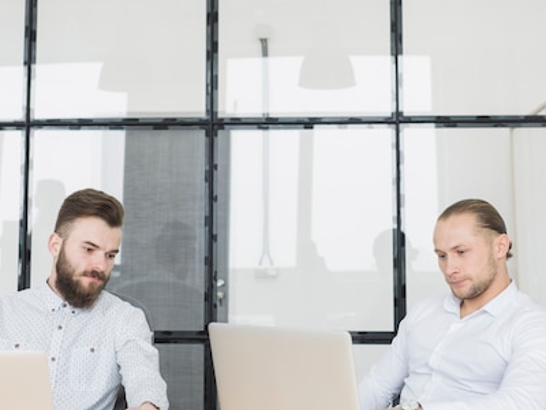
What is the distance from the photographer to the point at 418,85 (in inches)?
124

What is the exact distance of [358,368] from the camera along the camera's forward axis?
3079mm

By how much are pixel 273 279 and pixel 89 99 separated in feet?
3.45

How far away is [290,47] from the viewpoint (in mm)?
3199

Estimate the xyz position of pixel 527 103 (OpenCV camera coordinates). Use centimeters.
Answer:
(102, -41, 315)

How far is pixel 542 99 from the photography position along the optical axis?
315 cm

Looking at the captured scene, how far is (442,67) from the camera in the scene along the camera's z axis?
3.16 meters

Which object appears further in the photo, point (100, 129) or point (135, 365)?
point (100, 129)

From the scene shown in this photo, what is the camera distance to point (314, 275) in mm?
3110

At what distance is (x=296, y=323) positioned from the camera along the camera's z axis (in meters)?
3.11

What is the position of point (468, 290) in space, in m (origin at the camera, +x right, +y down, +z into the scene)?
(0.62, 0.27, 2.48)

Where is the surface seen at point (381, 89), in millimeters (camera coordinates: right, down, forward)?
(437, -464, 3168)

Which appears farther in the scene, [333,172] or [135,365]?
[333,172]

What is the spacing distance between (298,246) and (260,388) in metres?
1.42

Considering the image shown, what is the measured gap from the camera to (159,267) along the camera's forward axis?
124 inches

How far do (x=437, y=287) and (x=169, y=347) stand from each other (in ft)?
3.57

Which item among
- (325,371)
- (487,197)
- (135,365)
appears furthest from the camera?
(487,197)

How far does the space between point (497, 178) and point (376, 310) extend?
71 centimetres

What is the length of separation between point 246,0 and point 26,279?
1.44 meters

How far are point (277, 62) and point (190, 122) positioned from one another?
0.43 metres

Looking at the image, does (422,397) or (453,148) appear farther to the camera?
(453,148)

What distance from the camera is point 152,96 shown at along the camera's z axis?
321cm

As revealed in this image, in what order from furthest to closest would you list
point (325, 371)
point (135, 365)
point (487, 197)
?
point (487, 197) → point (135, 365) → point (325, 371)
